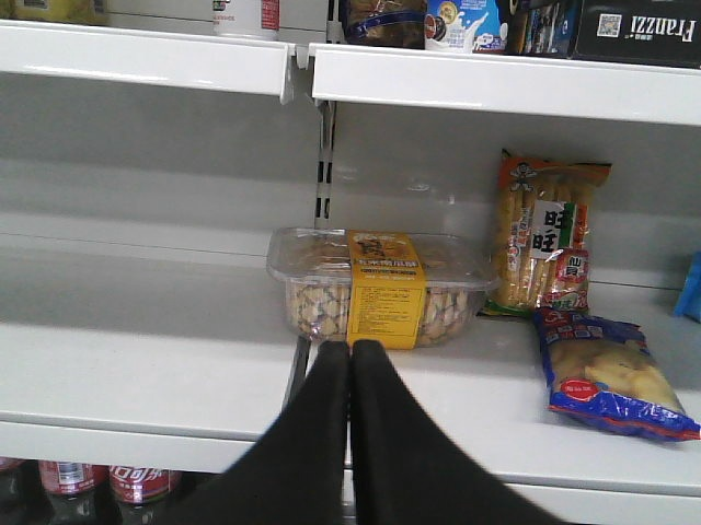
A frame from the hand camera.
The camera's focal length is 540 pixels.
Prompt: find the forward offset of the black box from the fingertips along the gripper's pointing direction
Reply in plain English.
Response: That'd be 0.251 meters.

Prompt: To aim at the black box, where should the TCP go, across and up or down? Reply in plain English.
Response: Move the gripper 0.174 meters to the right and 0.074 meters up.

